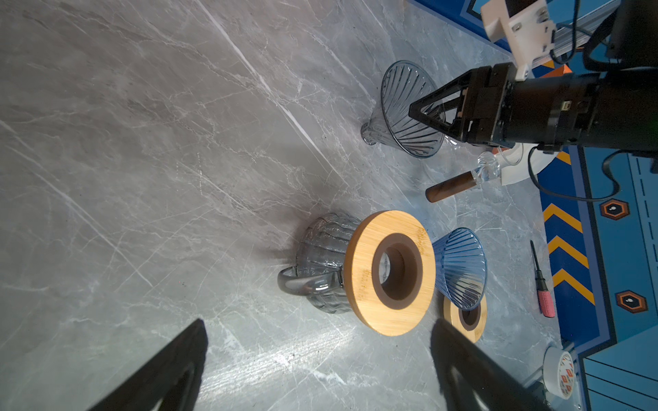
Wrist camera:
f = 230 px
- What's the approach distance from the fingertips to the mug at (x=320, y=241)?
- 13.5 cm
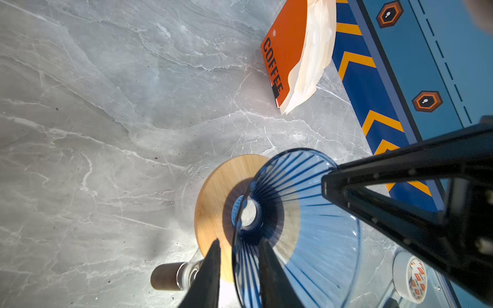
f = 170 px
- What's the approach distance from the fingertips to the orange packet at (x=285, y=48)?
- 26.0 cm
